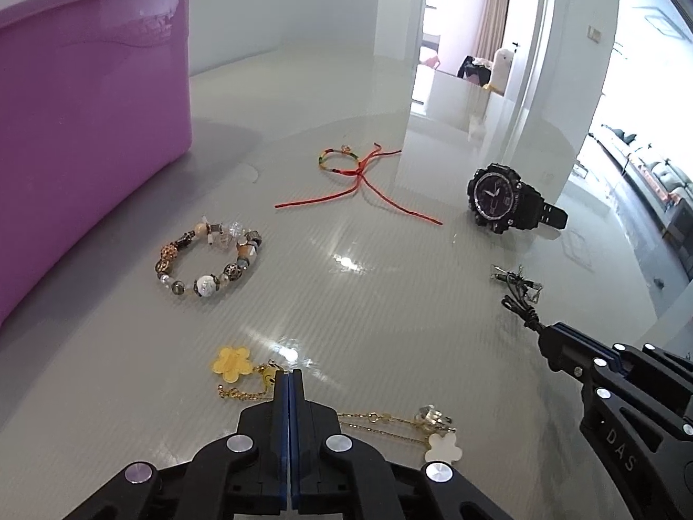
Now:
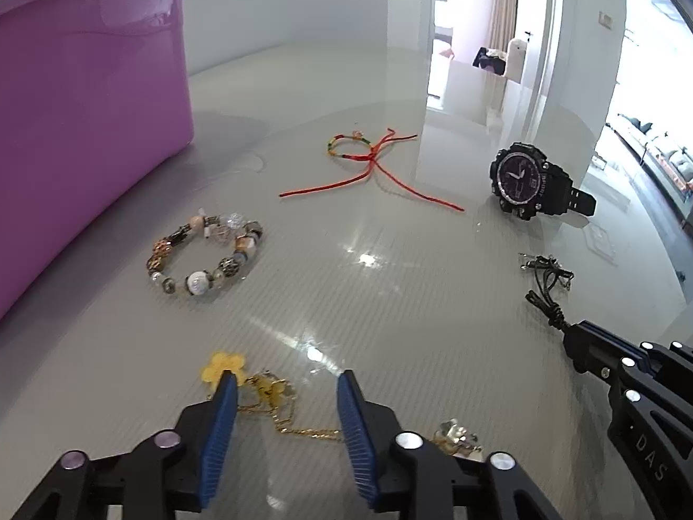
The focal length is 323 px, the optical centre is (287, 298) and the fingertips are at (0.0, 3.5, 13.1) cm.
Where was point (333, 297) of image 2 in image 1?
[325, 299]
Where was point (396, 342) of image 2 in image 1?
[381, 339]
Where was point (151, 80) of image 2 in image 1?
[157, 90]
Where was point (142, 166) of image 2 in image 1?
[143, 172]
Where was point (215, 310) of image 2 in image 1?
[220, 310]
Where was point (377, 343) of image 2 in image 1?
[364, 341]
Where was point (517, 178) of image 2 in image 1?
[492, 196]
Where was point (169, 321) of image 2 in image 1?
[176, 321]
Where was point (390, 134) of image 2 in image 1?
[377, 149]
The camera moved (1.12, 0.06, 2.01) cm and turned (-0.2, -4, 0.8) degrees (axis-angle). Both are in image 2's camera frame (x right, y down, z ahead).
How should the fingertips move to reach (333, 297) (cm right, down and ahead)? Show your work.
In image 1: (325, 299)
Lens distortion: small
With the camera's turn undone = (325, 299) rotated by (0.2, 4, -0.8) degrees = (348, 297)
Parallax in x = 348 - 333 = 15 px
Pixels from centre = 348 - 287 = 61 px
Depth = (focal length × move right - pixels from centre × move ahead) / parallax = (323 × 1.12 - 61 × 2.01) / 15 = (361.76 - 122.61) / 15 = 239.15 / 15 = 15.9 cm
Right of the camera = (x - centre x) × depth / focal length = (333 - 287) × 15.9 / 323 = 2.3 cm
Down from the camera = (y - centre y) × depth / focal length = (297 - 298) × 15.9 / 323 = 0.0 cm
Offset = (right, down, depth) - fingertips = (2.3, 0.0, 15.9) - (0.0, 3.5, 13.1) = (2.3, -3.5, 2.8) cm
Would the fingertips close on that exact spot? no
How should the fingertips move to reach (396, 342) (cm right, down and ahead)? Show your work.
In image 1: (381, 339)
Lens distortion: too large to triangulate
Estimated depth ≈ 13.8 cm
Right of the camera ≈ 4.9 cm
Down from the camera ≈ 2.0 cm
Offset = (right, down, depth) - fingertips = (4.9, 2.0, 13.8) - (0.0, 3.5, 13.1) = (4.9, -1.5, 0.7) cm
Would the fingertips close on that exact spot? maybe
